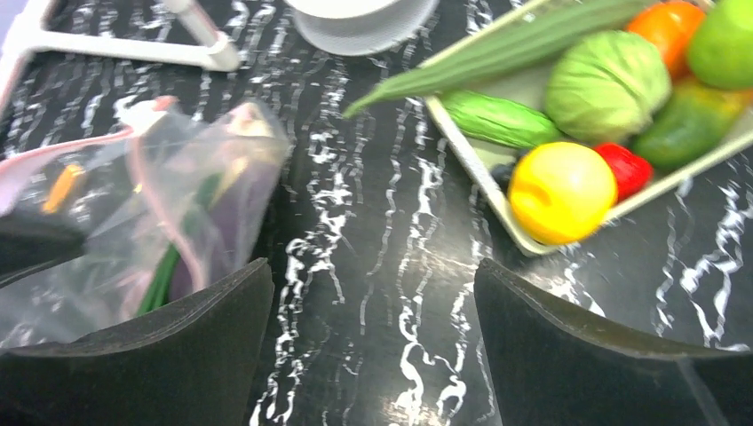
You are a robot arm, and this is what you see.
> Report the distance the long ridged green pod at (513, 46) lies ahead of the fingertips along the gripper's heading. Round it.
27 centimetres.
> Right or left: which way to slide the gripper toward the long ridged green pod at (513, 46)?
Right.
